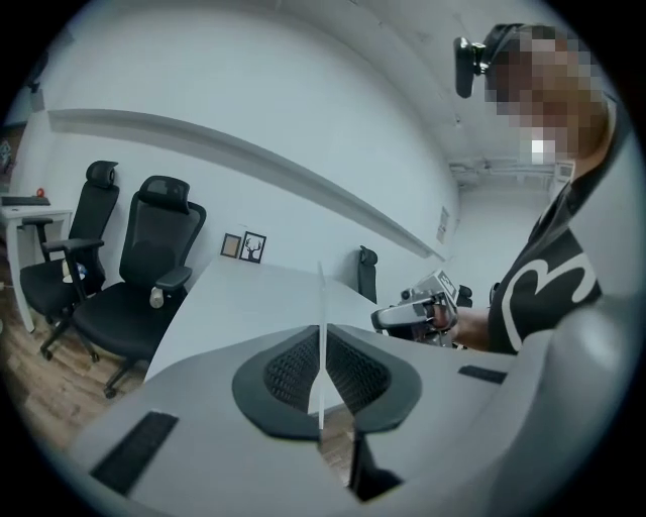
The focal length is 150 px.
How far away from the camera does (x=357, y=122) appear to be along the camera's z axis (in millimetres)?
955

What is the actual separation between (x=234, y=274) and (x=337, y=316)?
507 mm

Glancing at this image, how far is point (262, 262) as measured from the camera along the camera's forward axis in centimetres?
98.6

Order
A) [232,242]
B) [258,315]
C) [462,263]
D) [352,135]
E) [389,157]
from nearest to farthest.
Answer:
1. [258,315]
2. [232,242]
3. [352,135]
4. [389,157]
5. [462,263]

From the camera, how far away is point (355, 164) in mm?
1016

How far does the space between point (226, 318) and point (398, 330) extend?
40.7 centimetres

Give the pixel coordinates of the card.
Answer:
(323,338)

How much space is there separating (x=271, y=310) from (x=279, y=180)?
2.683ft

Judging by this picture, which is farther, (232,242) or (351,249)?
(351,249)

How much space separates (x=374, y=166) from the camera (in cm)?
110.4

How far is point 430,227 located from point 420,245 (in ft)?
0.898

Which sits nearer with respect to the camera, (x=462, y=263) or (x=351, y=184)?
(x=351, y=184)

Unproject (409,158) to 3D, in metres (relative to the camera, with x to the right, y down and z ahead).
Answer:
(0.902, -1.027, 1.299)

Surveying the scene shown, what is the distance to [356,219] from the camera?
127.5 cm

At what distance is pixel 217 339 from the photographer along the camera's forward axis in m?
0.276

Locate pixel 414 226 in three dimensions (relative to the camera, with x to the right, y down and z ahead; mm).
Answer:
(1003, -327, 1506)

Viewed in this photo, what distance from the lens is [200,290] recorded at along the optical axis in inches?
16.70

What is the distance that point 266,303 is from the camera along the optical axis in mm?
519
